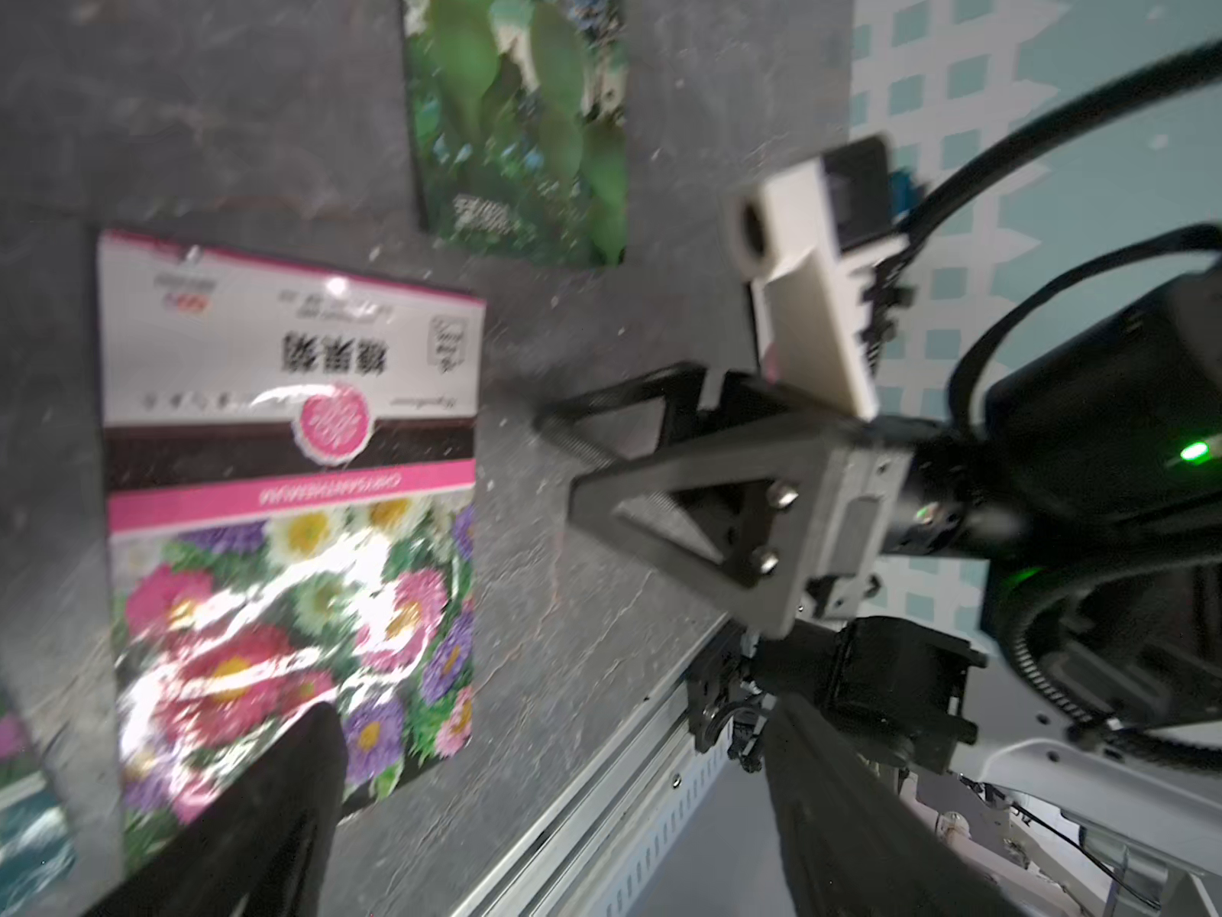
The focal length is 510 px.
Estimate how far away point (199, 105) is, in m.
0.132
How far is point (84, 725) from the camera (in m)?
0.127
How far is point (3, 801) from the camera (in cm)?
11.6
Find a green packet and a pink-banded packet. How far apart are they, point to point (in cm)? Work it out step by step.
Green packet: at (516, 68), depth ~ 20.6 cm
Pink-banded packet: at (292, 380), depth ~ 15.5 cm
Offset in the image plane ~ 13.9 cm
Depth offset = 20.6 - 15.5 = 5.1 cm
Straight-line distance = sqrt(offset in the image plane**2 + depth offset**2) = sqrt(13.9**2 + 5.1**2) = 14.8 cm
